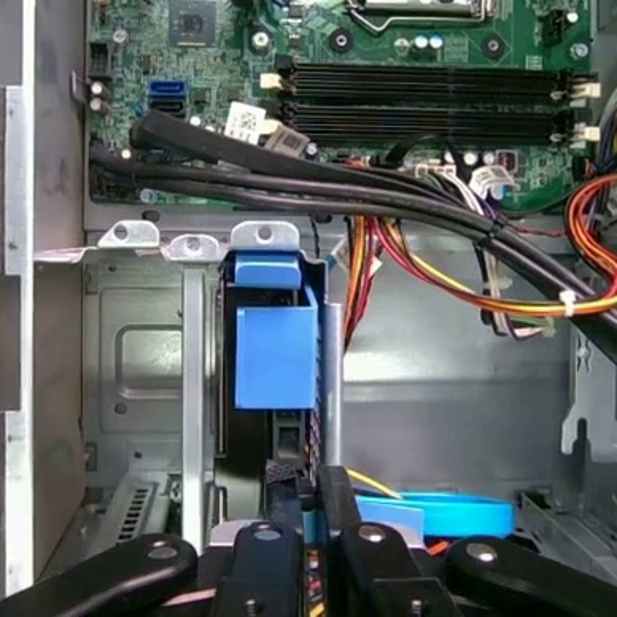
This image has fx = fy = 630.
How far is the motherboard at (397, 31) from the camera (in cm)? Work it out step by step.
Actual size ≈ 24.4 cm
Opposite edges: (88, 31), (589, 31)
Size in pixels = 589 - 88 = 501 px
Depth = focal length × actual size / size in pixels = 630 × 24.4 / 501 = 30.7 cm
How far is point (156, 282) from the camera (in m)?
0.310
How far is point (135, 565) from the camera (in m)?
0.099
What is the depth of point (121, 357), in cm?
30.9
